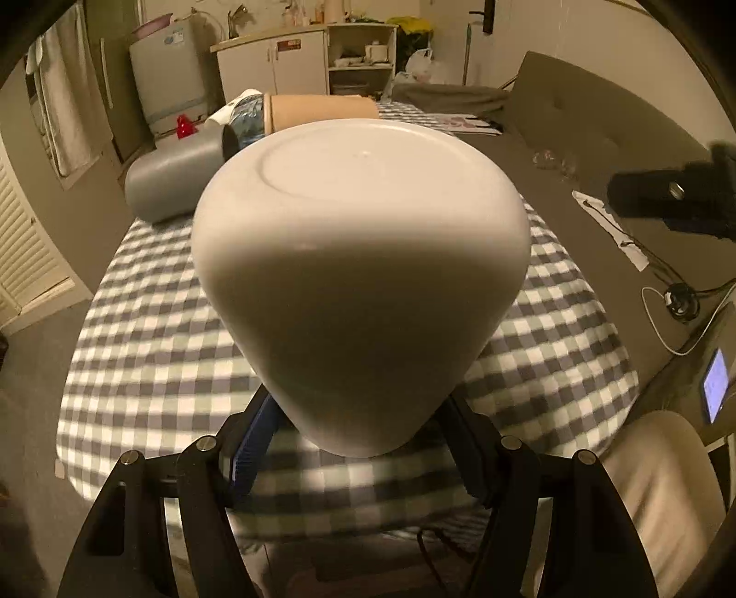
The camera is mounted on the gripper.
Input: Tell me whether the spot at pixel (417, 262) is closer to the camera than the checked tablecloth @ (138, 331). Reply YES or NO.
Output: YES
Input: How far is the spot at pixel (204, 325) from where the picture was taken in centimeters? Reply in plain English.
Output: 14.4 cm or so.
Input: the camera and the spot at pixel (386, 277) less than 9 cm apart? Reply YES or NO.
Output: YES
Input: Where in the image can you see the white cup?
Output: (359, 276)
